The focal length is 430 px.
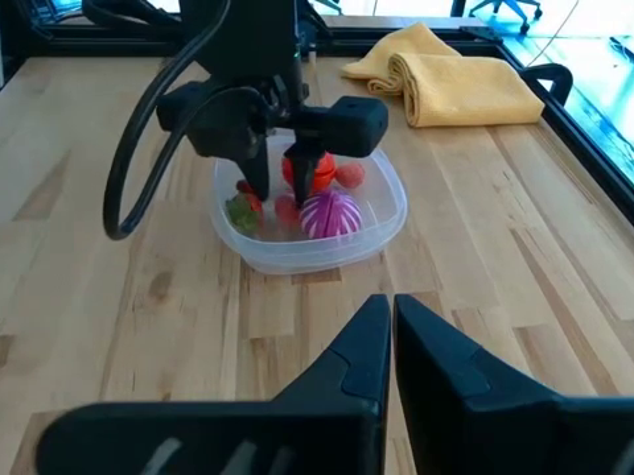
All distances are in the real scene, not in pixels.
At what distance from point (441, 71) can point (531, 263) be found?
0.319 metres

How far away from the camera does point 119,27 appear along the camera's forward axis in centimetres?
66.7

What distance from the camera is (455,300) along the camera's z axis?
1.178 ft

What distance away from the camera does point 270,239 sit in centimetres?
39.8

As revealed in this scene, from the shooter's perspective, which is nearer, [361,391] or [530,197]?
[361,391]

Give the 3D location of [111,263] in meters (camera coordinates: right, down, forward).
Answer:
(-0.176, 0.022, 0.387)

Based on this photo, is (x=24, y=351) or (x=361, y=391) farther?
(x=24, y=351)

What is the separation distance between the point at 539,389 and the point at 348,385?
0.091 ft

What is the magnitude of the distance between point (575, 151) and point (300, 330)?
0.422 metres

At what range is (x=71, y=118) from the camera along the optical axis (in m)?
0.547

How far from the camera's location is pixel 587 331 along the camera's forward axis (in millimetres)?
336

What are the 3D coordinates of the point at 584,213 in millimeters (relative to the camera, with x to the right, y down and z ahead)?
(288, -26, 437)

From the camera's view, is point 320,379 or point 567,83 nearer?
point 320,379

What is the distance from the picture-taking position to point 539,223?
16.74 inches

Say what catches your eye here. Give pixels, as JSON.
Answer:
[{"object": "clear tupperware", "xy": [378, 217]}]

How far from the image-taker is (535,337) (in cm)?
33.4

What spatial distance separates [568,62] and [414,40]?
9.604 feet

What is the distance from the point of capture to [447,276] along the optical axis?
378 mm
